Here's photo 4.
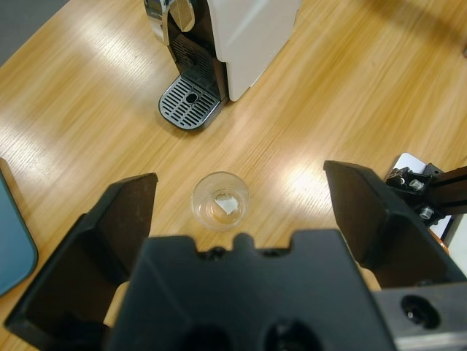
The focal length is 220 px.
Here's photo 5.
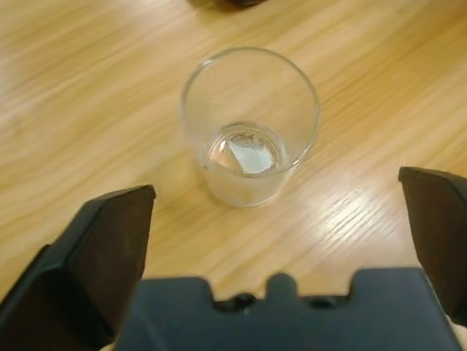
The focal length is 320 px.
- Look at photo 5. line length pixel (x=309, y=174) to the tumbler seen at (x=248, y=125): 0.060 m
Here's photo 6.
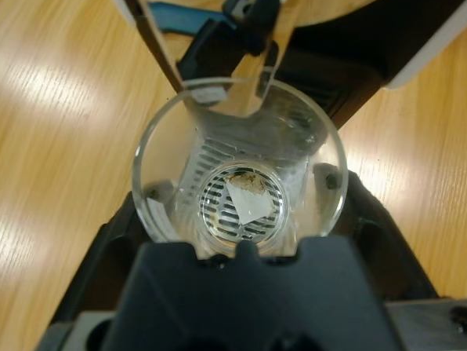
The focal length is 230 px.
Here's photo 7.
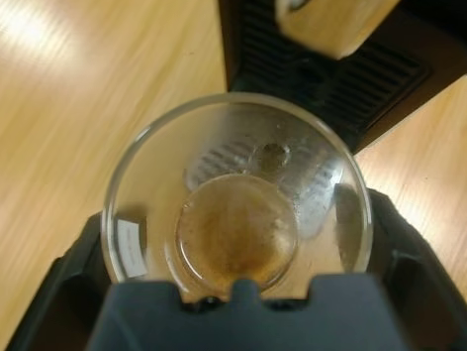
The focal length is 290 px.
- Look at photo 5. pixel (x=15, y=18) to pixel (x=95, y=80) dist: 0.081 m
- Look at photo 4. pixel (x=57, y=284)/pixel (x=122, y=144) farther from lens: pixel (x=122, y=144)
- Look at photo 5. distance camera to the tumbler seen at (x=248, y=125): 0.252 m
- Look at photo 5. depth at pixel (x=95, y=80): 0.260 m
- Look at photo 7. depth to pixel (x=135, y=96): 0.214 m
